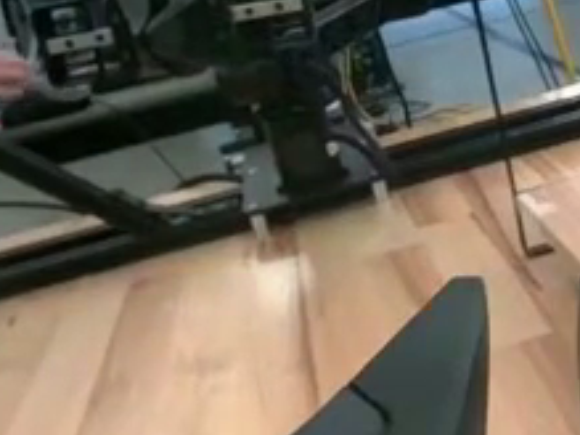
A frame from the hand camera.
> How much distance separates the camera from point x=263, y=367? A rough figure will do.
54 cm.
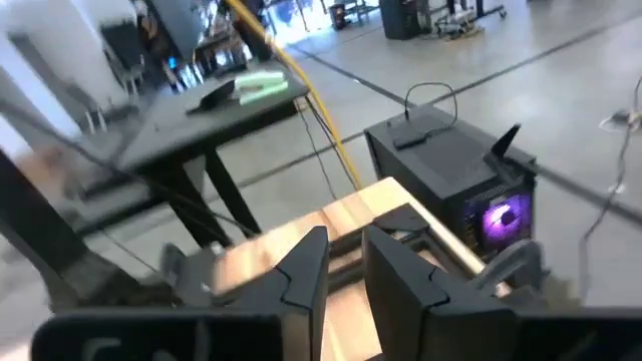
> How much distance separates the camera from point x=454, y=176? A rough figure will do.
80 cm.
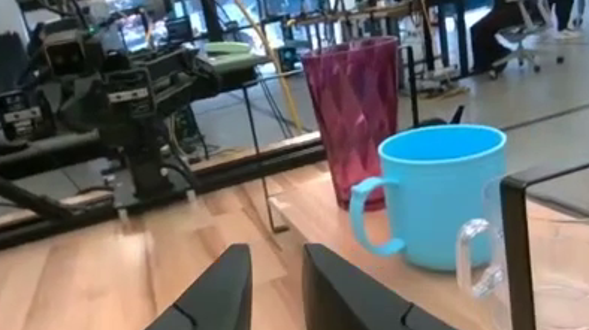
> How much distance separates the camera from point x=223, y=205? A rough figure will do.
69 cm.
